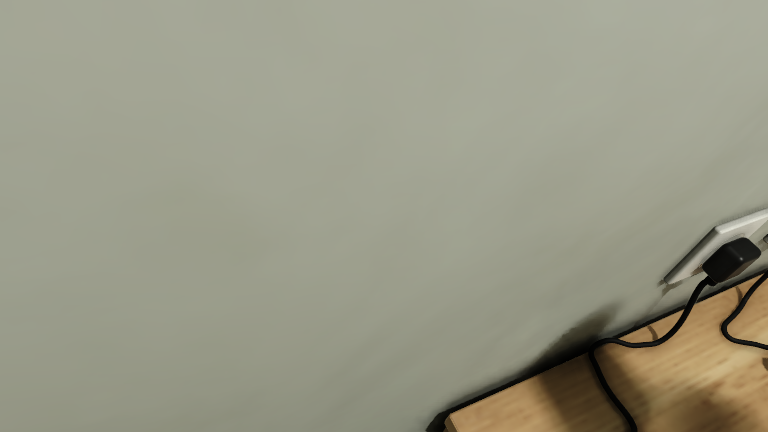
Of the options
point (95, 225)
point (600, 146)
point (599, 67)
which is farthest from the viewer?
point (600, 146)

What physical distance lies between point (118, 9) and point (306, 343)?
0.199 meters

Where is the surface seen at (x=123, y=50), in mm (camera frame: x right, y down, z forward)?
(-61, -39, 121)

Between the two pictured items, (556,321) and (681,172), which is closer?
(681,172)

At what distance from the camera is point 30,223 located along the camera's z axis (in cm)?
14.4

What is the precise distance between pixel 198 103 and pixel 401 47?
0.061 meters

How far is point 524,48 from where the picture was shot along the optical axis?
181 mm

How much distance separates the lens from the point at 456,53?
168mm

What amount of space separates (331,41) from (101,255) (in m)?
0.100

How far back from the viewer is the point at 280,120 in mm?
157

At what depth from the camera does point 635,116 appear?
251 millimetres

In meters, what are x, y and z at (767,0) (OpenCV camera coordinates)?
(0.168, -0.095, 0.227)

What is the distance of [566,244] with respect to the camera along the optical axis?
33.6cm

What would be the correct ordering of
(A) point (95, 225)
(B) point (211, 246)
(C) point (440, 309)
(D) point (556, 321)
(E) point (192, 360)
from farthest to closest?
(D) point (556, 321)
(C) point (440, 309)
(E) point (192, 360)
(B) point (211, 246)
(A) point (95, 225)

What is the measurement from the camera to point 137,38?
12.0 cm

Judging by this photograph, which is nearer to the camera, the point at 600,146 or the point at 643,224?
the point at 600,146

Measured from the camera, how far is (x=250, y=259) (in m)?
0.201

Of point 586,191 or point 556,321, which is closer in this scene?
point 586,191

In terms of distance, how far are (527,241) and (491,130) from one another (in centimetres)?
11.7

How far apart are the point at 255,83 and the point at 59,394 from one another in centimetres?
16.1

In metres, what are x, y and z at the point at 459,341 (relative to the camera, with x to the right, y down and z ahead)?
(0.056, 0.094, 0.386)

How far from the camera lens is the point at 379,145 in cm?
18.5

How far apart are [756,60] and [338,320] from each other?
0.253m
